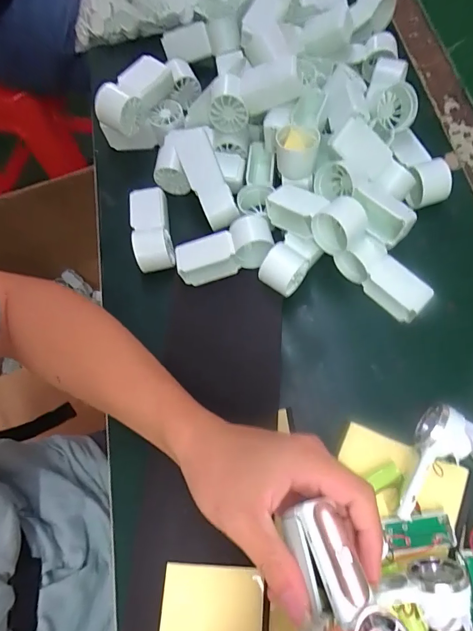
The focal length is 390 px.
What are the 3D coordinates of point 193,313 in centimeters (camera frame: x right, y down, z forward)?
(-4.3, 0.0, 41.1)

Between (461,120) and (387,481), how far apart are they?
406 millimetres

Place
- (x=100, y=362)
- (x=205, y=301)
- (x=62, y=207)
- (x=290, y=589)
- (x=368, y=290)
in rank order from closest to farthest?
(x=290, y=589)
(x=100, y=362)
(x=368, y=290)
(x=205, y=301)
(x=62, y=207)

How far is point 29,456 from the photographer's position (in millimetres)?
436

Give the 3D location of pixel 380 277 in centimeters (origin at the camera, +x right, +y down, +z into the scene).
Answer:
(13.2, -3.3, 34.5)

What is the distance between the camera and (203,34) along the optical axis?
0.50 metres

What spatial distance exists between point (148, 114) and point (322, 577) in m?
0.46

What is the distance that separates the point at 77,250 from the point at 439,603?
0.98 metres

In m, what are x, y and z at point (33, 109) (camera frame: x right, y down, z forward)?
(-0.438, -0.443, 0.937)

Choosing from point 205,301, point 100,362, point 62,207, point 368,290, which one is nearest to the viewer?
point 100,362

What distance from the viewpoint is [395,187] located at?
1.250 ft

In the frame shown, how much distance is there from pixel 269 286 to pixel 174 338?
0.406 feet

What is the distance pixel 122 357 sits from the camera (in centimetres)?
31.0

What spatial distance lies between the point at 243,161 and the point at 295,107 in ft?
0.23

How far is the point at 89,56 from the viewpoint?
0.59 meters

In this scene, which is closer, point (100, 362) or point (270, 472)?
point (270, 472)

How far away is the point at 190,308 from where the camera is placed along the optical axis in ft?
1.34

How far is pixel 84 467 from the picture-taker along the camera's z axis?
458 mm

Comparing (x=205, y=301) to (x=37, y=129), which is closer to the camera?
(x=205, y=301)

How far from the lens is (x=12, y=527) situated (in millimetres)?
326

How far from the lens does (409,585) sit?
236mm

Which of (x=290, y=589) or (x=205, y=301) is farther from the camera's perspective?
(x=205, y=301)

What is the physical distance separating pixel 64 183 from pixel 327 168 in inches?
29.40
